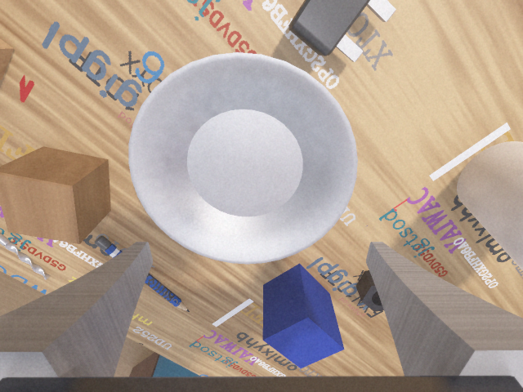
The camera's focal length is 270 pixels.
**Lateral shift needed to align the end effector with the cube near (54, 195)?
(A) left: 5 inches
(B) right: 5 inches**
A

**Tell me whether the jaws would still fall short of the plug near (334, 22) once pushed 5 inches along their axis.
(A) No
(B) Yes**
A

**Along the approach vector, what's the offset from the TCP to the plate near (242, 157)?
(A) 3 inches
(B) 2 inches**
A

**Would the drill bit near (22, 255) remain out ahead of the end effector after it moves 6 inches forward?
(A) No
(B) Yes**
A

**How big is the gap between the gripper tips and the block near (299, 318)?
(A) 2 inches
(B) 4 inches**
B

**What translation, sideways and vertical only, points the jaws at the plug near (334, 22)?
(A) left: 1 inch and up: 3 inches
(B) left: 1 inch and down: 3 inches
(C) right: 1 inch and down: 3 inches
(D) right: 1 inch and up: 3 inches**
D

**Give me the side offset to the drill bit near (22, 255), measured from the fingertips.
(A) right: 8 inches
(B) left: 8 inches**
B

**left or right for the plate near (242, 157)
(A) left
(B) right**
A

